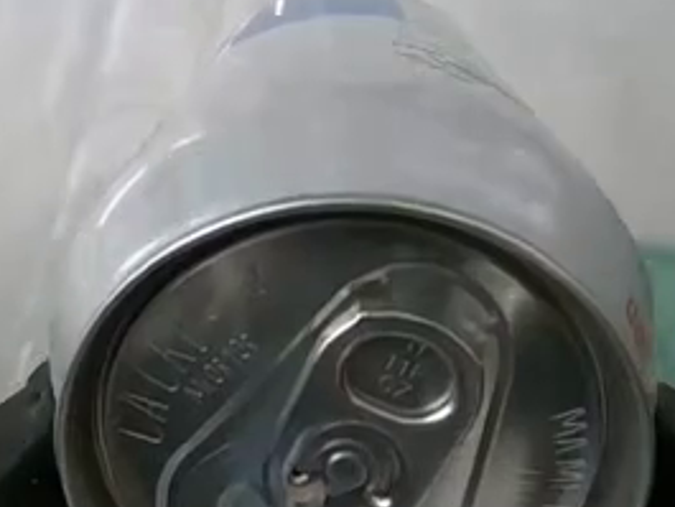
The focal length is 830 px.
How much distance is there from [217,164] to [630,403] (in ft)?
0.146

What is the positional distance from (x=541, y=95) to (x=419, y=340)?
0.794 ft

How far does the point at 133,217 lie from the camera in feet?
0.255

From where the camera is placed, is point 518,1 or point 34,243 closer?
point 34,243

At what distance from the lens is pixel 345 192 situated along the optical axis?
70 millimetres

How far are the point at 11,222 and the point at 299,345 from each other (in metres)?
0.205

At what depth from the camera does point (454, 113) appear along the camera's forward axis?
0.268 feet

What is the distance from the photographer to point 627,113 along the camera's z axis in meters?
0.311

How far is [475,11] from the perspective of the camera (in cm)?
29.3

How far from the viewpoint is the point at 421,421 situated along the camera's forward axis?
0.262 ft

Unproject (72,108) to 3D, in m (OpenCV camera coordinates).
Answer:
(-0.085, -0.047, 0.259)

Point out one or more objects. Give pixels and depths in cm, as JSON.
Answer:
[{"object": "blue-silver can", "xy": [350, 426], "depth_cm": 8.0}]

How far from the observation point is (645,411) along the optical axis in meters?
0.079

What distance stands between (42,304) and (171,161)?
0.644ft

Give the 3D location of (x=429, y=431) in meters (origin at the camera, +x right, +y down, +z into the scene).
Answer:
(0.009, 0.017, 0.080)

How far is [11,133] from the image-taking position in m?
0.254

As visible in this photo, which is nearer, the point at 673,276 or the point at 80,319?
the point at 80,319

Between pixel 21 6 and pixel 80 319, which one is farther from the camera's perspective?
pixel 21 6
